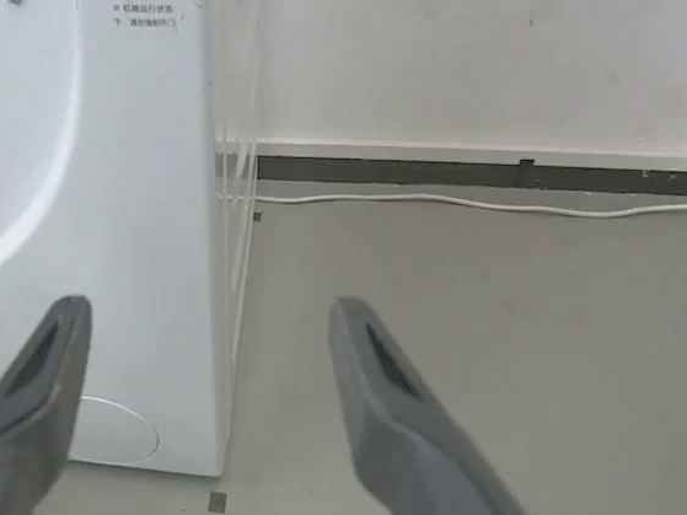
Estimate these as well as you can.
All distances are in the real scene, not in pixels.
Pixel (x=226, y=317) and pixel (x=599, y=500) sit about 0.40 m from each other.
By my estimate, pixel (x=599, y=500) is 0.62 m from the camera.
Measured in 3D, the distance from pixel (x=685, y=290) to pixel (x=184, y=408) is 0.67 m.
The distance from the camera to pixel (x=685, y=290) is 0.86 m.
From the viewpoint of this photo, pixel (x=226, y=317) is 0.48 m away.
When pixel (x=581, y=341) and pixel (x=184, y=408) are compared by camera distance, the farther is pixel (x=581, y=341).
The 3D distance between pixel (x=549, y=248) and pixel (x=667, y=479) comes to 0.34 m.
